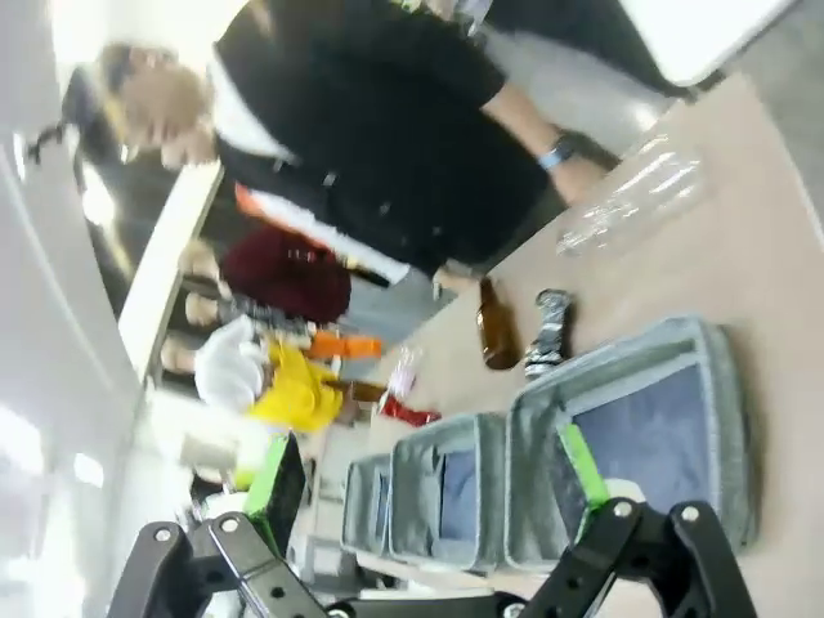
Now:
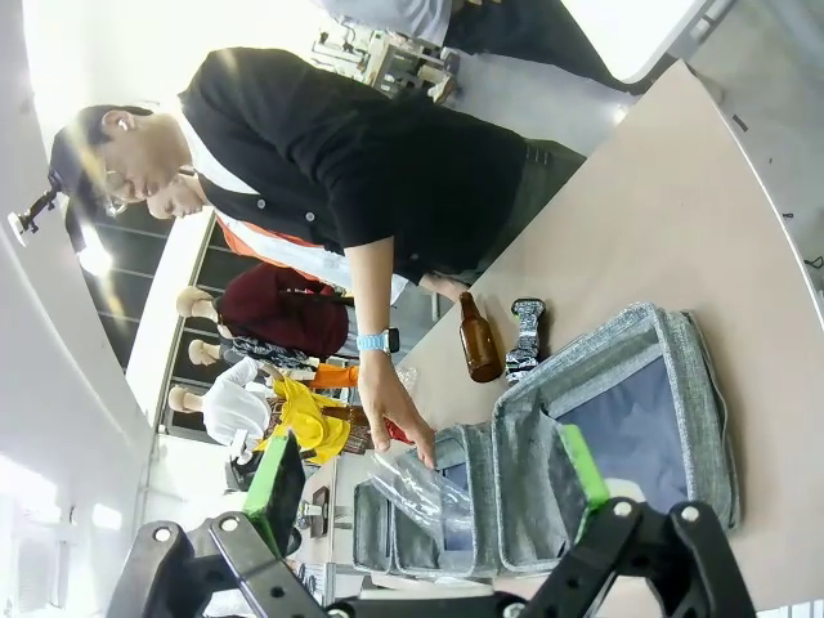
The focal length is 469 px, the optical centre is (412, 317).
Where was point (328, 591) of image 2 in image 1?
[308, 566]
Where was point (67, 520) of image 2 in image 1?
[49, 469]
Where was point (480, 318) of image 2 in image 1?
[499, 304]
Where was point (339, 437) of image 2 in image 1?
[330, 407]
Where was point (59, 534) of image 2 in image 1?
[41, 487]
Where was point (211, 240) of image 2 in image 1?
[216, 197]
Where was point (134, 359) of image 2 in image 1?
[127, 311]
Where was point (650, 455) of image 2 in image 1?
[670, 464]
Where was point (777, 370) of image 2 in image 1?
[805, 394]
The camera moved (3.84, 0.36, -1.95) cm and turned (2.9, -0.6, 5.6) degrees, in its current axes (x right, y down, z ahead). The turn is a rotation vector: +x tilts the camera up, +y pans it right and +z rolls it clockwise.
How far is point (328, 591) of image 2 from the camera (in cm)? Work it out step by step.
Same point in image 1: (308, 566)
Lens distortion: too large to triangulate
Depth ≈ 209.6 cm
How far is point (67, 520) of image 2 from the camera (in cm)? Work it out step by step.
Same point in image 1: (49, 469)
Lens distortion: too large to triangulate
Depth ≈ 246.8 cm
